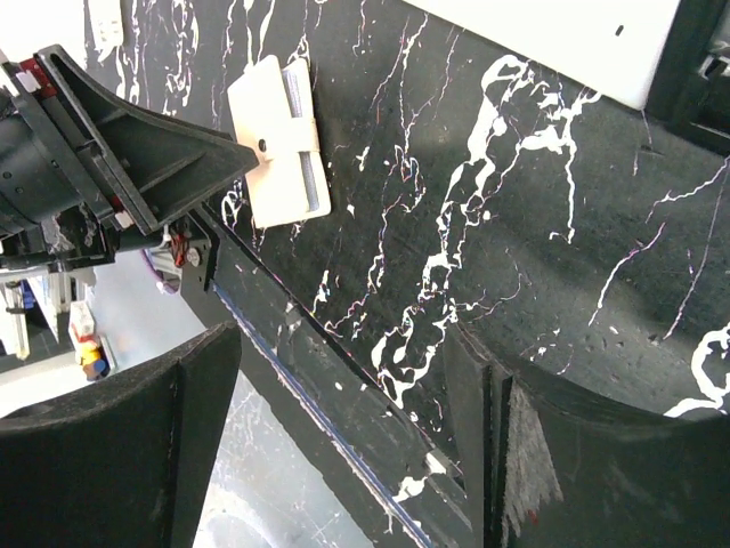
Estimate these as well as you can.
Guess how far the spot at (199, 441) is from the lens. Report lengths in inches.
approx. 4.2 inches

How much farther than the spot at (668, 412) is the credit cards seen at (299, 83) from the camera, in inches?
approx. 4.1 inches

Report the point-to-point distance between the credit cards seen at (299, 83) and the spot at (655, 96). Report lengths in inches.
approx. 8.5 inches

